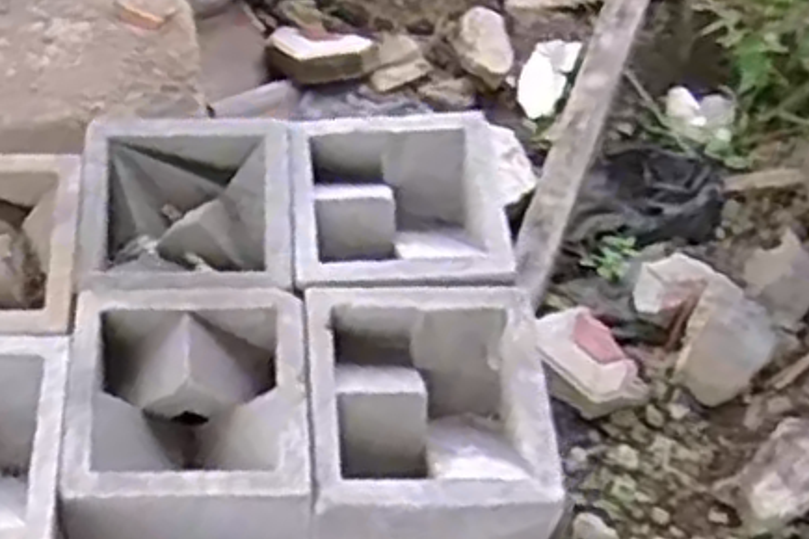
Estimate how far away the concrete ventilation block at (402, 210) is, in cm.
110.3
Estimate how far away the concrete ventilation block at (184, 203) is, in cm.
109.8
